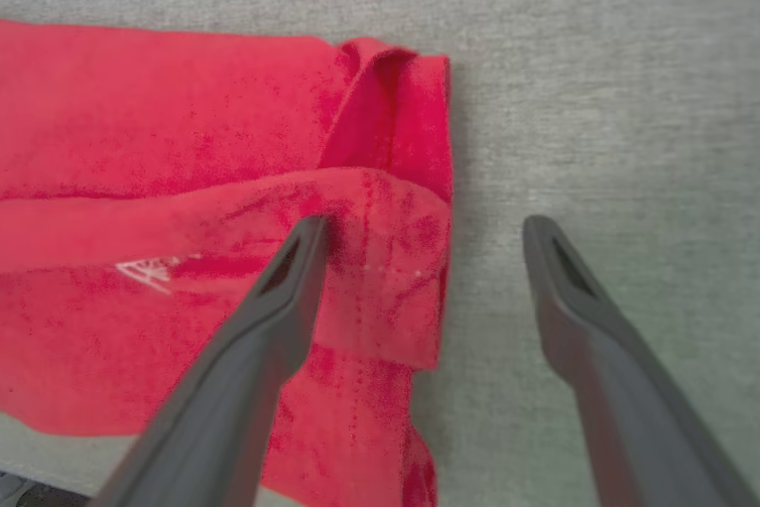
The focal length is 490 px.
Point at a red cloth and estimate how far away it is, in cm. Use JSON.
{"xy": [16, 154], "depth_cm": 16.1}
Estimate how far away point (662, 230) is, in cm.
11.5
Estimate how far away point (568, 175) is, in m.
0.121
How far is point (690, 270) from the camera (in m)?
0.114
